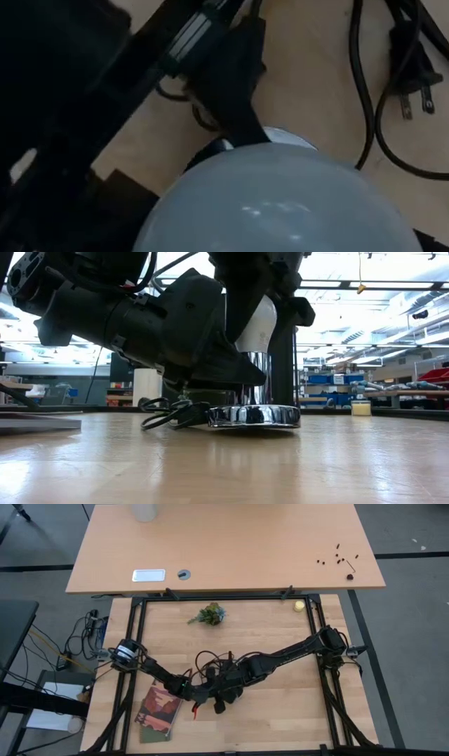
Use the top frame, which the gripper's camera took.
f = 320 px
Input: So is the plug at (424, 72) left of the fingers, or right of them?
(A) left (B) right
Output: (B) right
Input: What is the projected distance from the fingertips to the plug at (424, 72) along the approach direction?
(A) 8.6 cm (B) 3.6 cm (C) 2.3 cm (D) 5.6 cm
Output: (A) 8.6 cm
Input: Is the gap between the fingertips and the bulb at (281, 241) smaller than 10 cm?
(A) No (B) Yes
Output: (B) Yes
